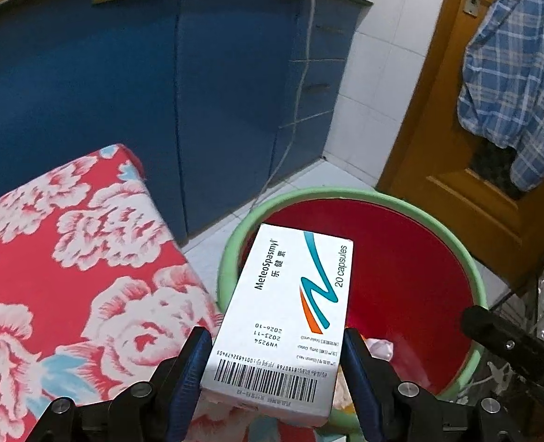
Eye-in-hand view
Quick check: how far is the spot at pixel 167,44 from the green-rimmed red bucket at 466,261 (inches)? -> 23.5 inches
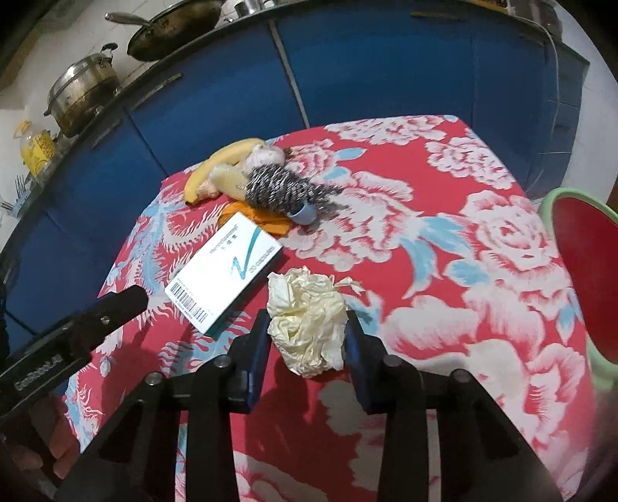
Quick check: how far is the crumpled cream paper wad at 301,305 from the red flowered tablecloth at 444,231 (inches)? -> 5.0 inches
